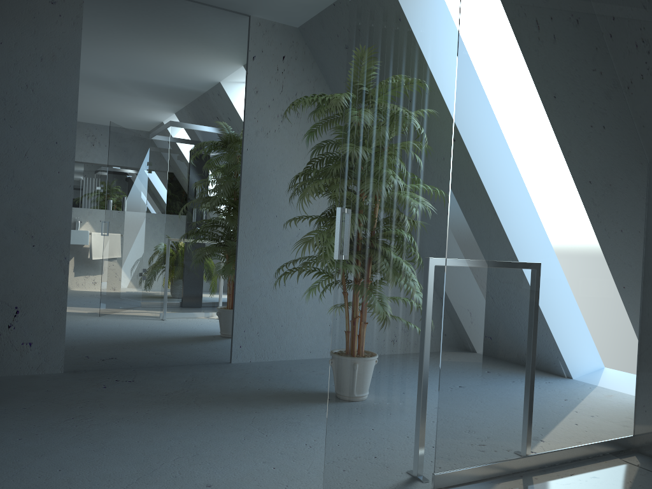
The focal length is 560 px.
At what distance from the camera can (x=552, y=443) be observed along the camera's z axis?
4.57 ft

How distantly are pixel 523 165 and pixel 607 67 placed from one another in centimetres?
30

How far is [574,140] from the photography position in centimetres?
139

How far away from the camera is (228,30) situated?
13.1ft

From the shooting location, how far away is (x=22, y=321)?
3402 millimetres

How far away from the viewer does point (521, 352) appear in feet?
4.69

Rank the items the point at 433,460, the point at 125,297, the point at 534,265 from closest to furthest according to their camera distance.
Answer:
the point at 534,265 → the point at 433,460 → the point at 125,297

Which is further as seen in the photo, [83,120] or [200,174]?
[200,174]

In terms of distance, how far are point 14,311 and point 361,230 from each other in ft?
8.75

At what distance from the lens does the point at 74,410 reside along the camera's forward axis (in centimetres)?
280

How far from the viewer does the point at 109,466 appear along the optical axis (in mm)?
2153

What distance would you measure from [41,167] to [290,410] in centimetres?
209

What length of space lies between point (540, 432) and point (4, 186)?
3.21 metres

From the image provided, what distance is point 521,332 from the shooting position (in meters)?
1.43

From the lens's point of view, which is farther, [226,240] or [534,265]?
[226,240]

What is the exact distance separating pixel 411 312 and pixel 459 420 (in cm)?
31

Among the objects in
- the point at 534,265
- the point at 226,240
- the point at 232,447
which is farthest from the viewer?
the point at 226,240

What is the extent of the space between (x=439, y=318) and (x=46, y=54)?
10.1 feet

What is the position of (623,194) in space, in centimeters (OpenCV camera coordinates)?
(71, -12, 134)

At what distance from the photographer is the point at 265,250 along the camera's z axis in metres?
4.16

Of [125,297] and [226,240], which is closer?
[125,297]

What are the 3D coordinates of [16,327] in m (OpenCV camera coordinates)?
(-1.86, 0.50, 3.39)

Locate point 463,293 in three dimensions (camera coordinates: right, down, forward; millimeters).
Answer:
(366, 131, 1497)
